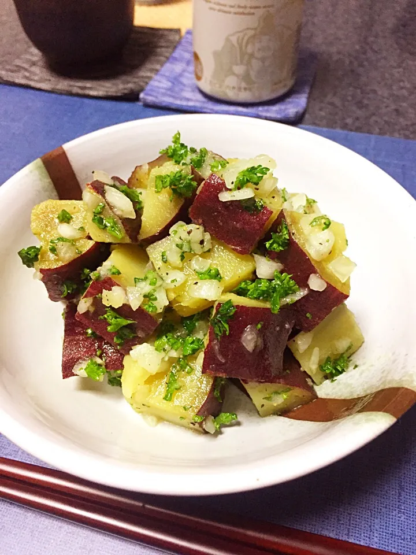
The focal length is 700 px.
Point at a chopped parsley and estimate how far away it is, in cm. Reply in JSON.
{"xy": [268, 289], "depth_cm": 24.4}
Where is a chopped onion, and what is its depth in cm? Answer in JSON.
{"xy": [206, 289], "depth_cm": 24.5}
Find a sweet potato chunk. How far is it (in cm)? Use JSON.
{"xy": [309, 267], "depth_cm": 24.5}
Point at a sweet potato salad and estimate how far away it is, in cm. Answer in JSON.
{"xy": [199, 287], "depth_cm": 24.6}
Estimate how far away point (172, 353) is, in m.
0.251
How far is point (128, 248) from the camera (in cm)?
26.6
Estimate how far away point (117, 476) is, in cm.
21.3
